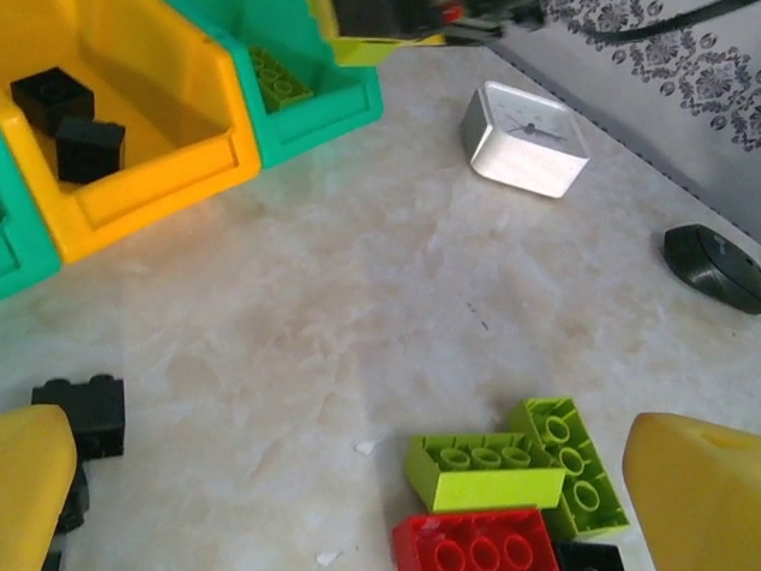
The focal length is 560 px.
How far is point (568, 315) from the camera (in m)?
0.364
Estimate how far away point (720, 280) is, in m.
0.411
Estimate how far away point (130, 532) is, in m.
0.210
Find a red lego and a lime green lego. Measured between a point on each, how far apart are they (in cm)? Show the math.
Red lego: at (476, 542), depth ≈ 22.6 cm
Lime green lego: at (458, 472), depth ≈ 23.1 cm
Difference in the image plane ≈ 2.8 cm
Depth difference = 23.1 - 22.6 = 0.5 cm
Total distance = sqrt(difference in the image plane^2 + depth difference^2) = sqrt(2.8^2 + 0.5^2) = 2.8 cm
